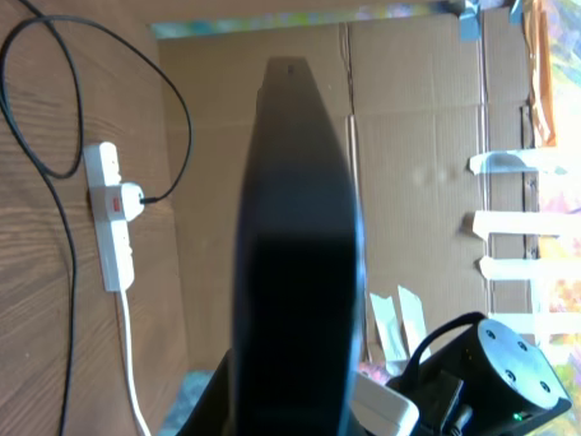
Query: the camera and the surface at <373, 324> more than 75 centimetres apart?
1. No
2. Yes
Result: 2
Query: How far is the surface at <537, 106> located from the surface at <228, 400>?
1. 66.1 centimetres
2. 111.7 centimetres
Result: 2
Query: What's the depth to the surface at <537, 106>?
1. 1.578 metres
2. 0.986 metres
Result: 2
